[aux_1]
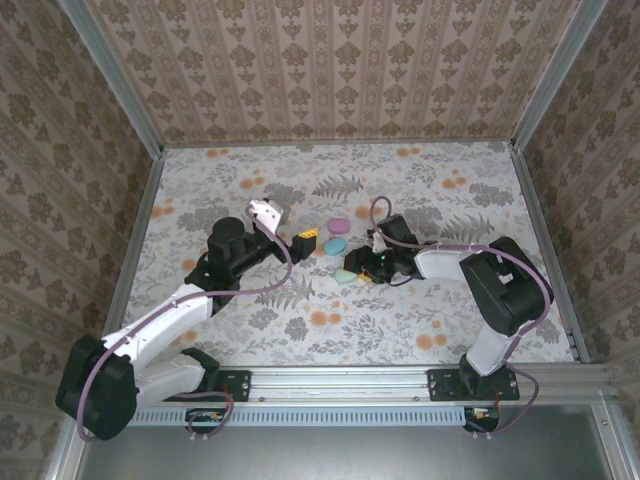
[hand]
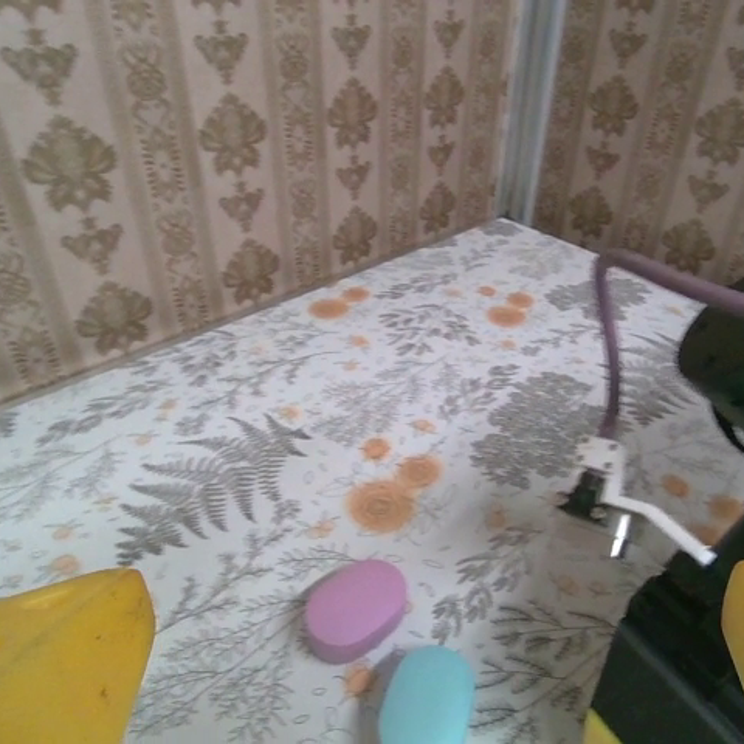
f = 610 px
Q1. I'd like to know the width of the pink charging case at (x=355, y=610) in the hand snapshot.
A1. It measures about 5.9 centimeters.

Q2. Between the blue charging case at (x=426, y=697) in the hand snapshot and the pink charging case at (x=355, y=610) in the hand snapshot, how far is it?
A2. Roughly 5.9 centimeters.

